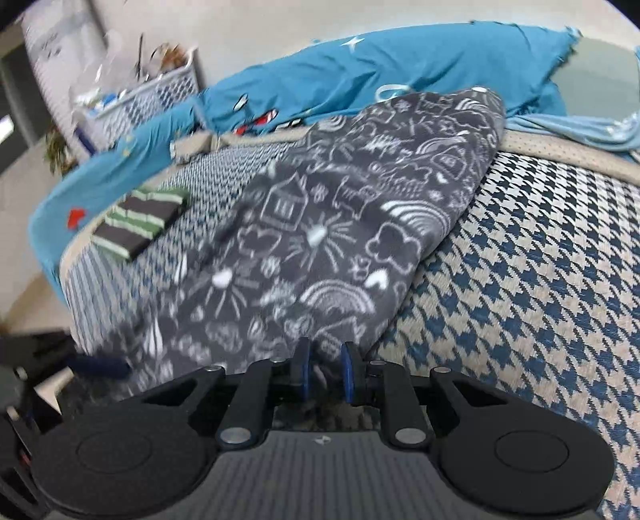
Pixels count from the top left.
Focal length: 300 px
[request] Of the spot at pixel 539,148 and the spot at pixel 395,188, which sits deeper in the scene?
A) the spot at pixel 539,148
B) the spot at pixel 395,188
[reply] A)
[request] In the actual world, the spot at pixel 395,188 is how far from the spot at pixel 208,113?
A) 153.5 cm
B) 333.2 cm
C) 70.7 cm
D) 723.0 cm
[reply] C)
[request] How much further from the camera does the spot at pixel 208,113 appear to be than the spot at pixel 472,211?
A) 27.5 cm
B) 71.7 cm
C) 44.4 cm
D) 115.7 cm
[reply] C)
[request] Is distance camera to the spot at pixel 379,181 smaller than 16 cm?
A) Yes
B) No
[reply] B)
